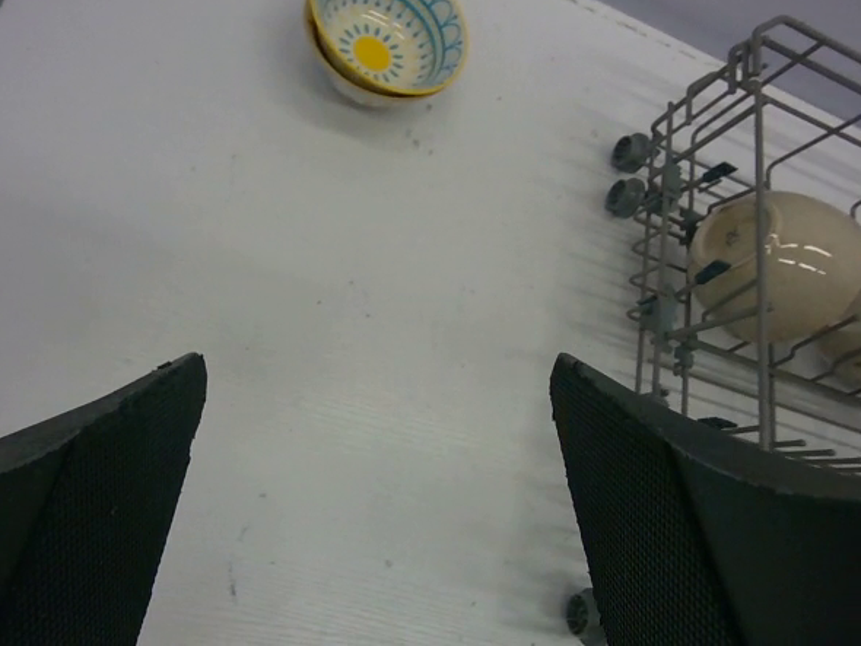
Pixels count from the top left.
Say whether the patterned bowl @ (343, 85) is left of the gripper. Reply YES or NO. YES.
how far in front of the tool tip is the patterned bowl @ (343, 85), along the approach About 30.2 cm along the axis.
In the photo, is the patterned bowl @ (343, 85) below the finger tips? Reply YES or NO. NO.
